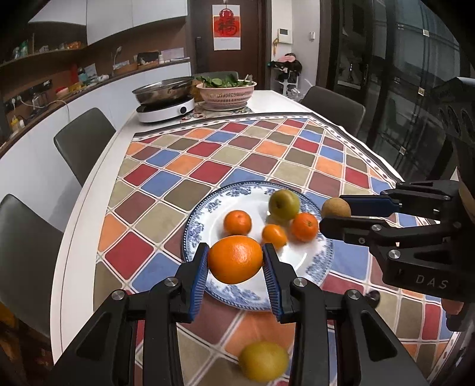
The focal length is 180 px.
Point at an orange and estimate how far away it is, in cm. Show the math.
Pixel: (234, 259)
Opposite edges: (208, 261), (262, 257)
Size in pixels = sqrt((262 - 208)^2 + (261 - 257)^2) = 54 px
True size: about 3.3 cm
Depth = focal length * true size / size in pixels = 180 * 3.3 / 54 = 11.0 cm
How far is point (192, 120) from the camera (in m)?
0.602
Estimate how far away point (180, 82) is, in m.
0.518
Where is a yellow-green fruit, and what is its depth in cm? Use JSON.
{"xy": [335, 205], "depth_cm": 14.6}
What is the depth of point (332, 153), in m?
0.435
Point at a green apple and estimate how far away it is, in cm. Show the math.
Pixel: (284, 202)
Opposite edges: (269, 201), (299, 207)
Size in pixels = sqrt((299 - 269)^2 + (207 - 201)^2) = 31 px
True size: about 4.5 cm
Depth = focal length * true size / size in pixels = 180 * 4.5 / 31 = 26.1 cm
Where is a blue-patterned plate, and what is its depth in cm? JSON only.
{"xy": [310, 259], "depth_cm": 22.3}
